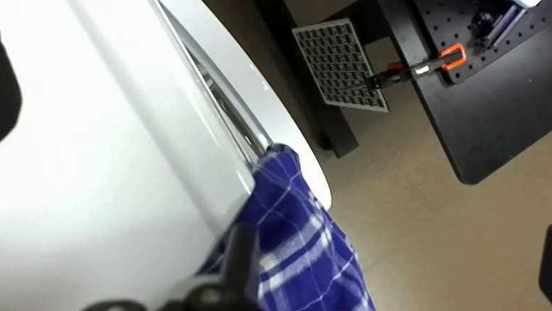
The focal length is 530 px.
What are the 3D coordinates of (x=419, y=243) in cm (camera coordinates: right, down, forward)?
(46.2, 28.3, 166.5)

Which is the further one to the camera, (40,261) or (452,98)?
(452,98)

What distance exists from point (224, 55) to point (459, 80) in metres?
0.37

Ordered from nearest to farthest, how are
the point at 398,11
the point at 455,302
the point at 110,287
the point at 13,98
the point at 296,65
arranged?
the point at 13,98 < the point at 110,287 < the point at 398,11 < the point at 296,65 < the point at 455,302

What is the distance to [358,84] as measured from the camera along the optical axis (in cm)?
111.7

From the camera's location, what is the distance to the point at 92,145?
0.29 m

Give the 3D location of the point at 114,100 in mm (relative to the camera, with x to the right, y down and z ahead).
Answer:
(-88, -30, 293)

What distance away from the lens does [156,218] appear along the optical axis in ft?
1.01

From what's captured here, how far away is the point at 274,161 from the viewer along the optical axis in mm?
358

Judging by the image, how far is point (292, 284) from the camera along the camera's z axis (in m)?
0.32

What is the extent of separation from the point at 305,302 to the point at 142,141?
0.452ft

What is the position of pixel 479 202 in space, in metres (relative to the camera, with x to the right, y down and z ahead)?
(0.682, 0.157, 1.731)

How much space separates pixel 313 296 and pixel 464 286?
1570mm

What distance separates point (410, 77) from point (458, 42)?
113mm

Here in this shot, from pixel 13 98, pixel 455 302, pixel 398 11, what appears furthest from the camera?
pixel 455 302

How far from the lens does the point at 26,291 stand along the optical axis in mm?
287

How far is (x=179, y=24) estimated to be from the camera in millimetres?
629

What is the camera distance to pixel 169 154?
1.000ft

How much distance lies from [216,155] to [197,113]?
0.03 m

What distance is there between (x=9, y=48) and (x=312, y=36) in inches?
38.40

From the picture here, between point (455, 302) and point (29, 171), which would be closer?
point (29, 171)

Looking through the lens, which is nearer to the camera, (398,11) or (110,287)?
(110,287)

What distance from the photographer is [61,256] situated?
0.963 ft
